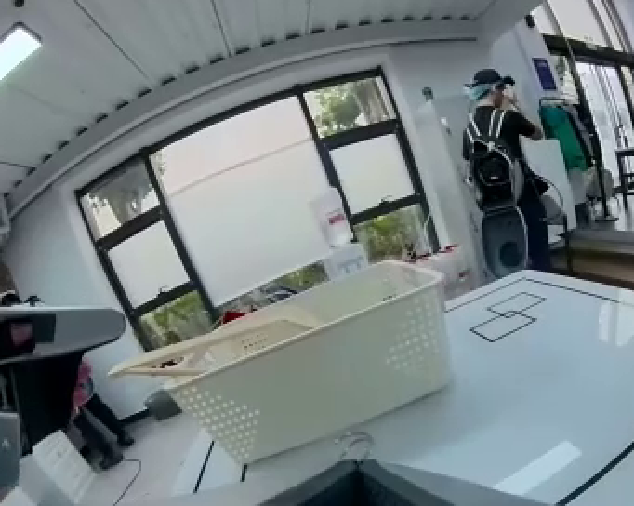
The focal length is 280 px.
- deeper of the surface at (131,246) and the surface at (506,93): The surface at (131,246).
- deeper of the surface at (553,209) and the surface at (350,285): The surface at (553,209).
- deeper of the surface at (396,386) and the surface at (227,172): The surface at (227,172).
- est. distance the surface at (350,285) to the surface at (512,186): 1.4 metres.
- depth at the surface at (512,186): 1.4 metres.
